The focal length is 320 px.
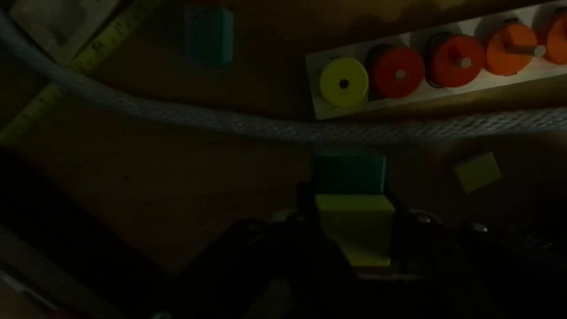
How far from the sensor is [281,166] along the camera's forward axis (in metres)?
0.305

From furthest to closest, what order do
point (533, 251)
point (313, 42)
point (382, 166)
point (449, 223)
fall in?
point (449, 223), point (313, 42), point (382, 166), point (533, 251)

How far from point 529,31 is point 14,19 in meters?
0.396

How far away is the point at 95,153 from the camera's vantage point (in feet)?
1.029

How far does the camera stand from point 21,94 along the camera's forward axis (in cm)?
29.9

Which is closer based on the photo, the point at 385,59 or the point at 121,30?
the point at 385,59

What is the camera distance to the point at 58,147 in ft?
1.031

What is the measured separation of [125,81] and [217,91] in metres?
0.083

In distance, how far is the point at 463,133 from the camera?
0.271 m

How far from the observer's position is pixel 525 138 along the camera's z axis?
28.2 cm

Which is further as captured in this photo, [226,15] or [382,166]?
[226,15]

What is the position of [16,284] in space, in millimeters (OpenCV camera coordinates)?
(-302, 139, 366)

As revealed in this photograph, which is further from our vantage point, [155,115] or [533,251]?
[155,115]

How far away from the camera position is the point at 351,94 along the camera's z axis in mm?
248

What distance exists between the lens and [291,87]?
0.280 metres

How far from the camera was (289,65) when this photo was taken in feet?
0.901

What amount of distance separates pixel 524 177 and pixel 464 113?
3.31 inches

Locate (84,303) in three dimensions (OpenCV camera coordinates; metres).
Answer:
(-0.227, 0.161, 0.369)

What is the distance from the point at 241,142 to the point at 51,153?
0.188 meters

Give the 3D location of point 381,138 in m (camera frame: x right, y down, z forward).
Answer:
(0.082, -0.020, 0.276)

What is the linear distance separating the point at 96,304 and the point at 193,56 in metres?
0.309

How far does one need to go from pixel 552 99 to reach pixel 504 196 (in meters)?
0.091

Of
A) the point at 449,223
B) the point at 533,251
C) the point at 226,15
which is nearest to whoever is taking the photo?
the point at 533,251
